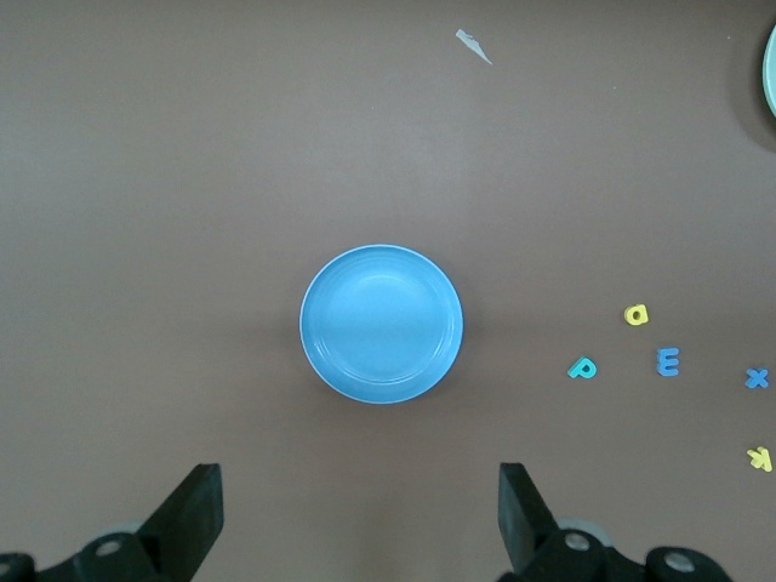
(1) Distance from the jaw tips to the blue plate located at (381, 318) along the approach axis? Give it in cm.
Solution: Around 42.5 centimeters to go.
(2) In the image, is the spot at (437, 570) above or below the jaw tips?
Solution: The spot at (437, 570) appears below the jaw tips in the image.
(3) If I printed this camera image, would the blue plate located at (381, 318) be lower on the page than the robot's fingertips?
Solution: No.
